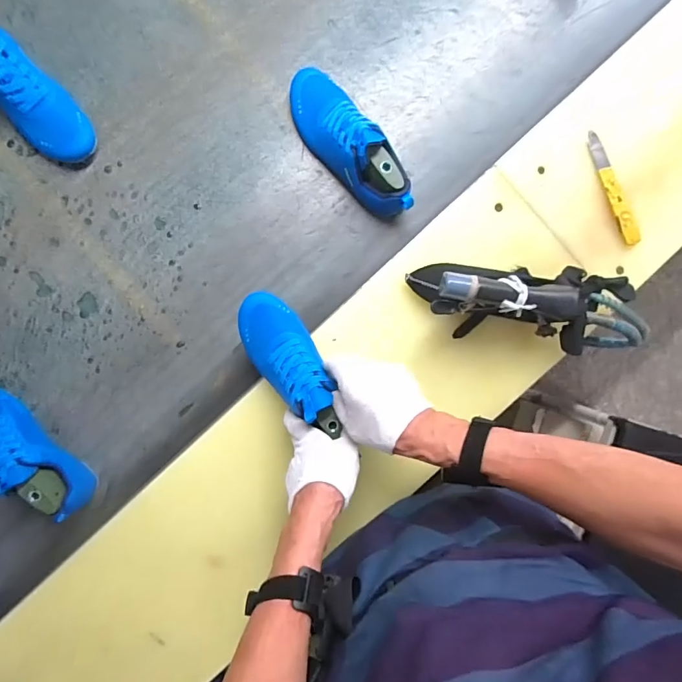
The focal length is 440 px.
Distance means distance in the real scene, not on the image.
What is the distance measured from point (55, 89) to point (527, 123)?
2.227ft

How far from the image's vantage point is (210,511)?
2.096ft

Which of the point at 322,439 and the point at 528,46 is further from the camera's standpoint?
the point at 528,46

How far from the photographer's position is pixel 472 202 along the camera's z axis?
0.62m

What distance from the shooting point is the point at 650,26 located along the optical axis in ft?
2.38

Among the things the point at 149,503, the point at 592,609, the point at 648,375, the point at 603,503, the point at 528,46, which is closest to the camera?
the point at 592,609

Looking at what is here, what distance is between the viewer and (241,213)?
2.180 feet

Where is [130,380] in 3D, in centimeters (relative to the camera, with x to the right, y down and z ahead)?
(-31.8, 6.0, 66.0)

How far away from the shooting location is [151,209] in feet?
2.16

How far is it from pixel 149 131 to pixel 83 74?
0.13 metres

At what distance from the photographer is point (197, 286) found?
663mm

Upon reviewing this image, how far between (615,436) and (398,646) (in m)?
0.66

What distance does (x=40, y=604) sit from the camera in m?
0.60

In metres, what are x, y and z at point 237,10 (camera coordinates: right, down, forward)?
(-0.155, -0.498, 0.658)

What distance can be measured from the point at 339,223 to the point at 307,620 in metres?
0.51

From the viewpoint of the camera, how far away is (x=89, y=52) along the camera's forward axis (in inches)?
25.70

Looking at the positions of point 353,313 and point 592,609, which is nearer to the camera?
point 592,609

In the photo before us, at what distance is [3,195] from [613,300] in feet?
2.87

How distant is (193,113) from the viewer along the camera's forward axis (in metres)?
0.66

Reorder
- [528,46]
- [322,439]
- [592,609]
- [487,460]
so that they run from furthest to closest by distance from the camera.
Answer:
[528,46], [322,439], [487,460], [592,609]

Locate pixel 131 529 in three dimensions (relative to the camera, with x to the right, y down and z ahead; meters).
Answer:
(-0.283, 0.255, 0.590)

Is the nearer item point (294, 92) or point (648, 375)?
point (294, 92)

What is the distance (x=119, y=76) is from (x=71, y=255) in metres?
0.28
